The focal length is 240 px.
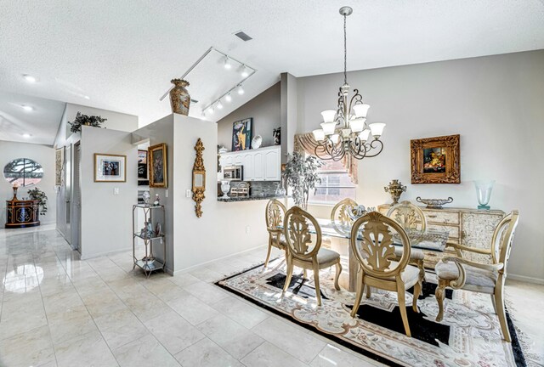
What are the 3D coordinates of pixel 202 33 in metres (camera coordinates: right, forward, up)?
(-1.03, 3.61, 2.24)

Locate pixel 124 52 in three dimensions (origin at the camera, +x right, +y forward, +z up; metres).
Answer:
(-2.31, 3.78, 2.05)

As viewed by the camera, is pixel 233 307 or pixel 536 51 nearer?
pixel 233 307

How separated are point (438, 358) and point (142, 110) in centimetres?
656

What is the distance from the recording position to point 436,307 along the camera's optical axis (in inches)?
102

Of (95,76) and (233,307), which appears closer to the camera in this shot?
(233,307)

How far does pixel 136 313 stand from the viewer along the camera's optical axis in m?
2.48

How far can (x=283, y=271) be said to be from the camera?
11.9ft

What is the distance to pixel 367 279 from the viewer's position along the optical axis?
2346 mm

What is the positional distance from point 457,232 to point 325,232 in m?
2.11

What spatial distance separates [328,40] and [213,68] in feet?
7.38

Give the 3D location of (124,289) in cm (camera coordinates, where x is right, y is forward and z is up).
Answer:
(-185, 303, -133)

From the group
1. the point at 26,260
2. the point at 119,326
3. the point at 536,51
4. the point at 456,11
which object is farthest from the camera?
the point at 26,260

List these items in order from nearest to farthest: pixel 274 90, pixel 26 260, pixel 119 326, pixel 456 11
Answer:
1. pixel 119 326
2. pixel 456 11
3. pixel 26 260
4. pixel 274 90

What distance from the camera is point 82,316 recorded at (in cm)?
242

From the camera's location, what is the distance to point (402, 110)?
4.33m

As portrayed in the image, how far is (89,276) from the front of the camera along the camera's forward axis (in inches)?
135

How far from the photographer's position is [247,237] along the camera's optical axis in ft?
15.0

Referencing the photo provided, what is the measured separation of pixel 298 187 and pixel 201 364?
345 centimetres

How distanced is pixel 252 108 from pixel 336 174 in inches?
113

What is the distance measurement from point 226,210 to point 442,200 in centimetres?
350

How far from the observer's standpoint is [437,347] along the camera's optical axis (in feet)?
6.42

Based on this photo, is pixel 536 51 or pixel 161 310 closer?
pixel 161 310
